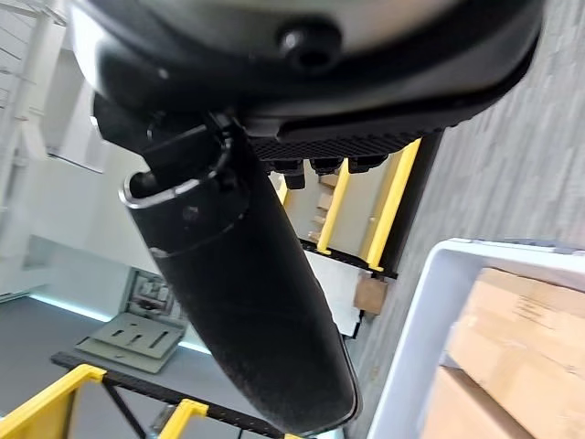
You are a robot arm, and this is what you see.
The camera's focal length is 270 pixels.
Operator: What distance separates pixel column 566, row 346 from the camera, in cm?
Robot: Depth: 32.7 centimeters.
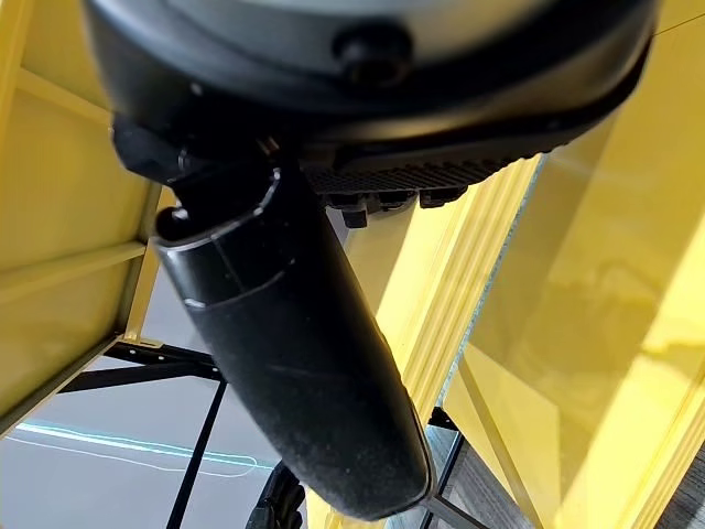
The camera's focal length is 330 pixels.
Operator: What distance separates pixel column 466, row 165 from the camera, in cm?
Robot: Depth: 6.9 centimeters.
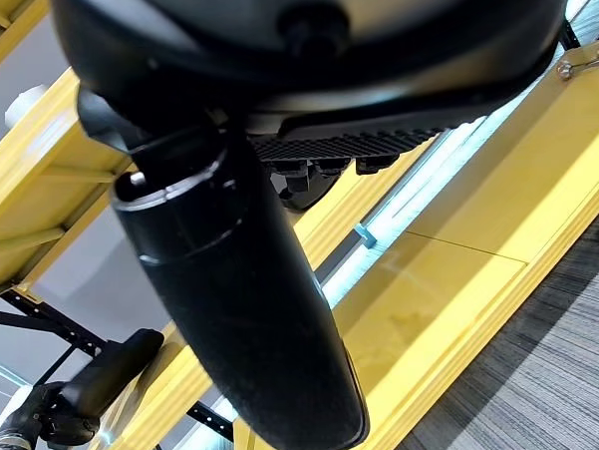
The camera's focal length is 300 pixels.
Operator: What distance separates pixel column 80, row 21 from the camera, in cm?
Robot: Depth: 4.4 centimeters.
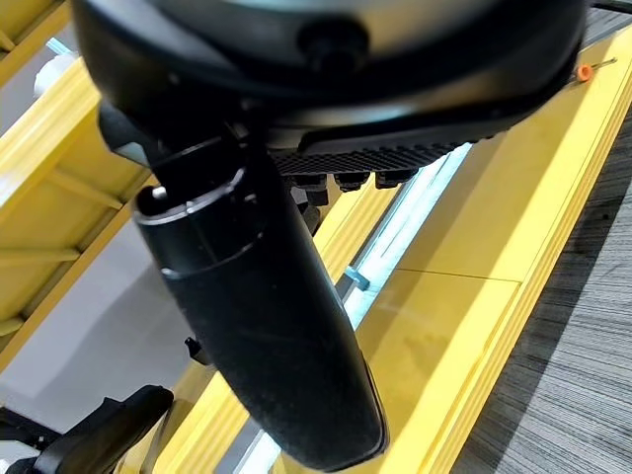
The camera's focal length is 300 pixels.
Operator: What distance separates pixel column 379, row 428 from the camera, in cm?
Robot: Depth: 9.7 centimeters.
